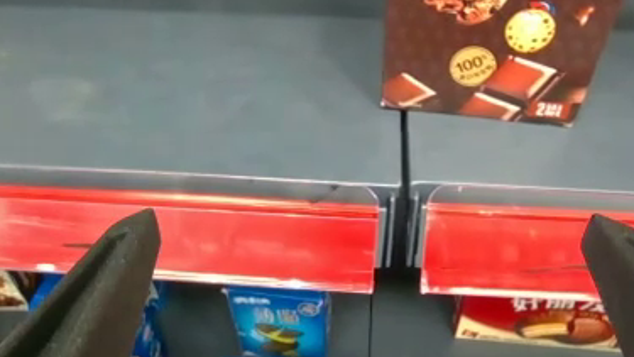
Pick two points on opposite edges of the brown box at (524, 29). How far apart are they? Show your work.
True size: about 8.7 cm
Opposite edges: (385, 21), (607, 34)
Size in pixels = sqrt((607 - 385)^2 + (34 - 21)^2) = 222 px
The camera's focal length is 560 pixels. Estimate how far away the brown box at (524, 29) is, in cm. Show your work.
Distance from the camera = focal length * true size / size in pixels = 560 * 8.7 / 222 = 21.9 cm
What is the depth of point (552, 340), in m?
0.627
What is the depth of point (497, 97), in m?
0.245
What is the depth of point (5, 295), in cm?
64.7
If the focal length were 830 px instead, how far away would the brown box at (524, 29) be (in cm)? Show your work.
Distance from the camera = focal length * true size / size in pixels = 830 * 8.7 / 222 = 32.5 cm
